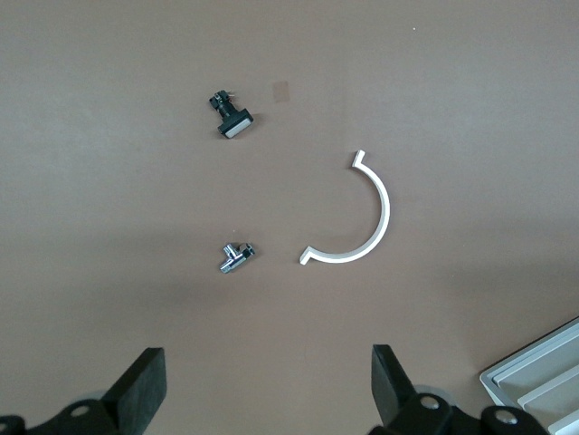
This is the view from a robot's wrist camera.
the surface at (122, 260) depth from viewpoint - 56.6 cm
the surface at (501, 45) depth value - 51.5 cm
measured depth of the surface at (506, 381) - 56.3 cm
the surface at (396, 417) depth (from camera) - 10.1 cm
